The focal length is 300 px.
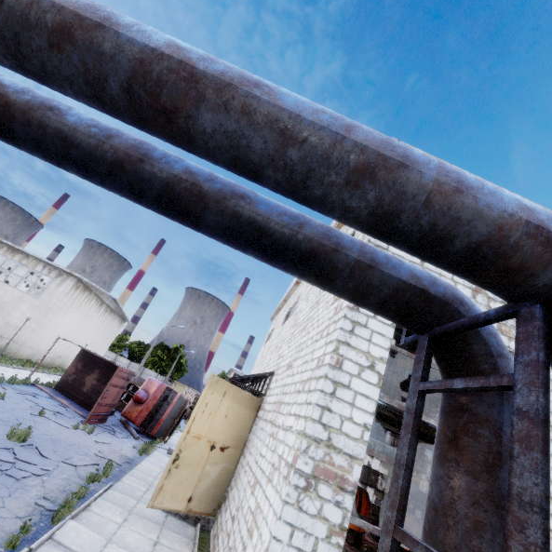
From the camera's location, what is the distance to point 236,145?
174 centimetres

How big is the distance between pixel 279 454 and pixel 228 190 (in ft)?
18.4

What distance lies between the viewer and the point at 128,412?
18586 mm

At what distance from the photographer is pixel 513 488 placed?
1471 millimetres

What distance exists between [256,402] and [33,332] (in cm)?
2289

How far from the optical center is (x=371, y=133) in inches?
68.3

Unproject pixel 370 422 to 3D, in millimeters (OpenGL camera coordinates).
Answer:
(1722, -2654, -5445)

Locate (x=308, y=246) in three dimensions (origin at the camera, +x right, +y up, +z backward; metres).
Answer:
(0.28, 0.26, -2.61)

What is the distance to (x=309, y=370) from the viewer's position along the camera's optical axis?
22.4ft

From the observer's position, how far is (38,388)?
1813 centimetres

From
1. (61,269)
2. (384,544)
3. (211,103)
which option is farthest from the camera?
(61,269)

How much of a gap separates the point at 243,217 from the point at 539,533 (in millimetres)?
2517

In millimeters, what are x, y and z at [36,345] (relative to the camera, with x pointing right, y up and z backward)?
(-20371, -5919, -24895)

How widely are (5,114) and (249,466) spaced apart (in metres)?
8.98

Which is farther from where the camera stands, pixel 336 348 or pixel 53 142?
pixel 336 348

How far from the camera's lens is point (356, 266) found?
8.57ft

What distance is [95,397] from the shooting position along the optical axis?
1801 cm

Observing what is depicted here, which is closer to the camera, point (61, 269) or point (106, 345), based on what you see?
point (61, 269)

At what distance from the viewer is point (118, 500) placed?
8.78 m

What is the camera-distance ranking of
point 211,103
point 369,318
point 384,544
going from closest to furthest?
point 211,103, point 384,544, point 369,318

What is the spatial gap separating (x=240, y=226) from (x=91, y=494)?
33.1ft

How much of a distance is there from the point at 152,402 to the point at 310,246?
19.9m

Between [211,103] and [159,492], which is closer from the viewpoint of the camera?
[211,103]
